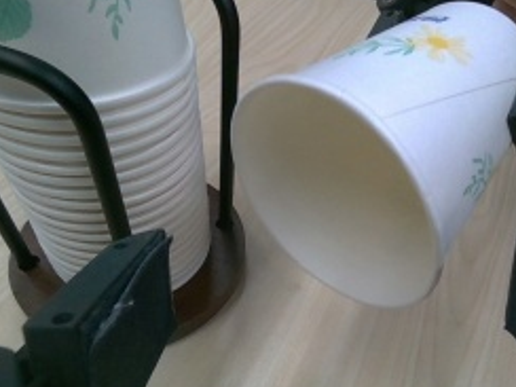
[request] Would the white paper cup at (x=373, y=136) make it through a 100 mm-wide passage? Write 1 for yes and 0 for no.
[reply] 1
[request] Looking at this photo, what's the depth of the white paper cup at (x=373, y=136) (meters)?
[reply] 0.097 m
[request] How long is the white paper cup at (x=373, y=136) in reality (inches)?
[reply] 3.5 in
